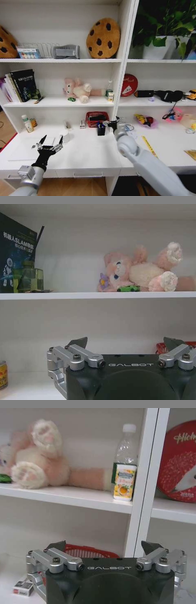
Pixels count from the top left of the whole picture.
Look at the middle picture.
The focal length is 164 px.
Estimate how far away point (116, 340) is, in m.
0.74
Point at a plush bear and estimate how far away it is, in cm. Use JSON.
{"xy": [144, 273], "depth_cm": 60.2}
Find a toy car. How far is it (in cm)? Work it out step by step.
Pixel: (129, 288)
Endpoints: (117, 289), (139, 288)
Span in pixels = √((139 − 117)² + (289 − 288)²) = 22 px
Real span ≈ 7.7 cm
Depth = focal length × real span / span in pixels = 164 × 7.7 / 22 = 57.4 cm
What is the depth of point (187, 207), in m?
0.62
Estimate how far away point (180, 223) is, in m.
0.72
